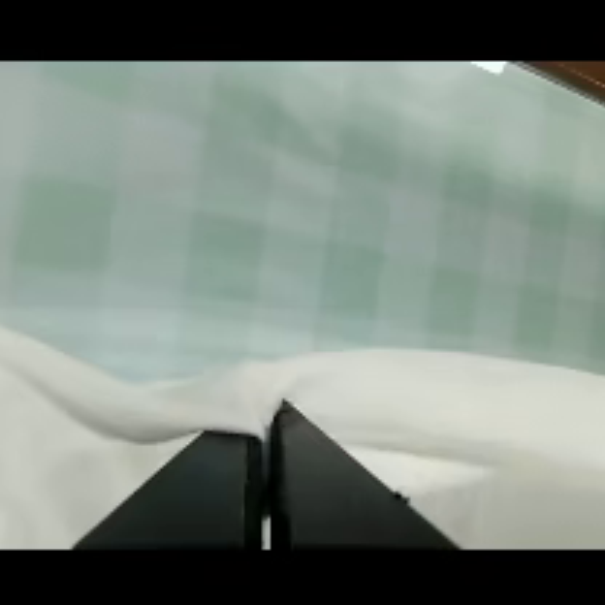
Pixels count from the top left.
Input: Need depth of the spot at (50, 167) from the camera.
Output: 11.7 inches
Input: Need depth of the spot at (161, 373) from the camera.
Output: 12.8 inches
Input: Need depth of the spot at (248, 202) from the camera.
Output: 13.8 inches
Input: Need depth of the spot at (251, 327) from the camera.
Output: 13.9 inches
Input: Need depth of the spot at (187, 158) from the camera.
Output: 13.1 inches
Input: Need depth of the spot at (173, 269) from the camera.
Output: 13.0 inches
